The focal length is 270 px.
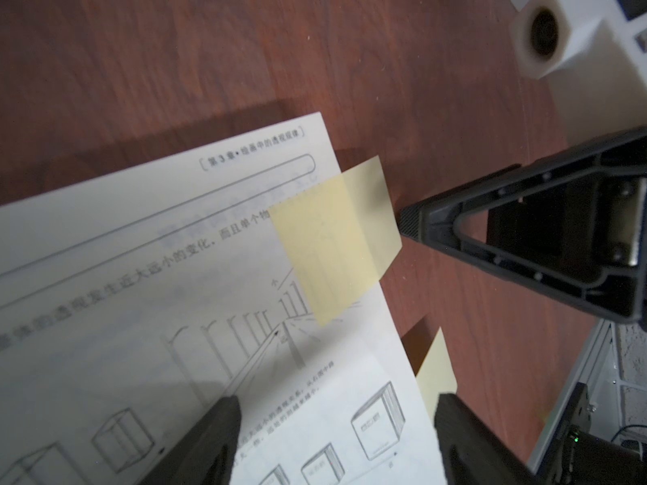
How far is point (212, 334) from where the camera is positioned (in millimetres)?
99

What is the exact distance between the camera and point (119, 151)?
0.092 meters

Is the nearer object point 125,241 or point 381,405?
point 125,241

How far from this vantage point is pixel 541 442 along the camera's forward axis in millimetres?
287

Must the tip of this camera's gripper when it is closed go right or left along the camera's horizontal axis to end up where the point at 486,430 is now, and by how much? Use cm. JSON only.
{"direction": "right", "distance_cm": 3.8}

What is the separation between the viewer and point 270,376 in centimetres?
11.1

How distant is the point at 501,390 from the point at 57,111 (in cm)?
33.0

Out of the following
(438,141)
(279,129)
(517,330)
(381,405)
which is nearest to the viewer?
(279,129)

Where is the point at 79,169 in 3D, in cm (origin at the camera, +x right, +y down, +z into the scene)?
(-7.2, -2.1, 8.6)

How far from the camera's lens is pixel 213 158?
0.097 meters

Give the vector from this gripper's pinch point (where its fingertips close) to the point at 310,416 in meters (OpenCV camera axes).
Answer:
(-0.012, 0.021, 0.026)

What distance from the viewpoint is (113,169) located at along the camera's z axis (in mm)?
91

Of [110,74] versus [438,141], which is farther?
[438,141]

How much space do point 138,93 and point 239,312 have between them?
3.04 inches

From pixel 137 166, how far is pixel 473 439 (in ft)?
0.388

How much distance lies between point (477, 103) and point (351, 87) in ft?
0.441

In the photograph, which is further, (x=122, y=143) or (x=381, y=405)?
(x=381, y=405)

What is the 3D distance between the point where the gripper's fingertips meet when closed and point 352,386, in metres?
0.041

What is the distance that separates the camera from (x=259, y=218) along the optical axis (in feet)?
0.349

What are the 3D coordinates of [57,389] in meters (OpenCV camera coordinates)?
(-0.072, 0.038, 0.079)

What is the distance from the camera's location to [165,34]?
3.89 inches

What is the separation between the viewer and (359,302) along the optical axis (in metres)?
0.134

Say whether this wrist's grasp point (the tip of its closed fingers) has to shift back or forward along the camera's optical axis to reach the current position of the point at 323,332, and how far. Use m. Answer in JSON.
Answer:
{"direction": "forward", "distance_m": 0.029}

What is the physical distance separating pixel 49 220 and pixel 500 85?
1.009 ft

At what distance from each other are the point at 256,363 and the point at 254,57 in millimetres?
117

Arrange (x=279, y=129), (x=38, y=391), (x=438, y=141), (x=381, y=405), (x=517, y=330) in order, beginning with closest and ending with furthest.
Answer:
(x=38, y=391) → (x=279, y=129) → (x=381, y=405) → (x=438, y=141) → (x=517, y=330)

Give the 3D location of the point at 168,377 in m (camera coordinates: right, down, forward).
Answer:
(-0.050, 0.041, 0.092)
